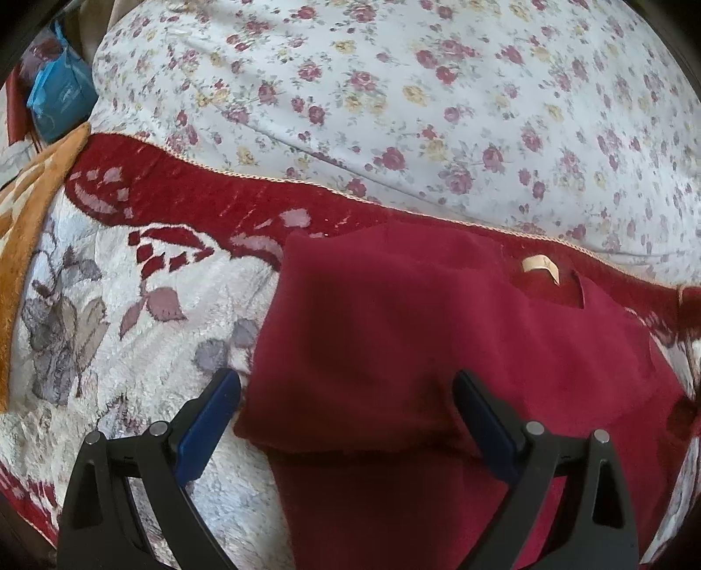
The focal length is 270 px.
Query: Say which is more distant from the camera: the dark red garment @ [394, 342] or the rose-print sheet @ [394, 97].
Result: the rose-print sheet
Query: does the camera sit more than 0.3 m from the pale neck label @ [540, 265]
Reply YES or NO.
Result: NO
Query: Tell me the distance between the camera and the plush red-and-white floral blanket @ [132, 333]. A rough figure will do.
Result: 0.17 m
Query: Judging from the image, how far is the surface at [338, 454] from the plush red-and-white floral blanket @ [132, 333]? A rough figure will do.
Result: 0.19 m
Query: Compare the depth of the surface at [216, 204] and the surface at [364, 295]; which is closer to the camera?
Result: the surface at [364, 295]
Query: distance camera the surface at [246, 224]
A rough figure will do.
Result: 0.25 m
